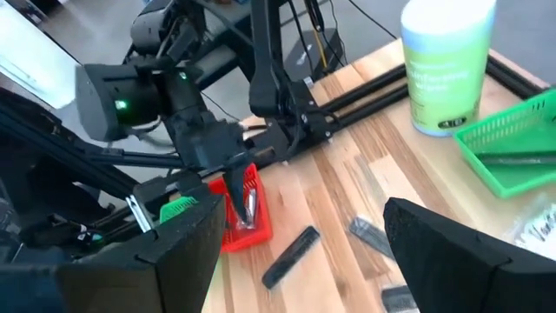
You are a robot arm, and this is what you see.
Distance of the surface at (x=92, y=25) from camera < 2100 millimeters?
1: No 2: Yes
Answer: 1
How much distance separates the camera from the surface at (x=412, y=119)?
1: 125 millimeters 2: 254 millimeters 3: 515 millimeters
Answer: 3
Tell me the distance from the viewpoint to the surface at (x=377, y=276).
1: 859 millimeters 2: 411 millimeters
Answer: 2
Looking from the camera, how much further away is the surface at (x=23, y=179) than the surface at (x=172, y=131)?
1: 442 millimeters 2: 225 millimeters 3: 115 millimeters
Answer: 2
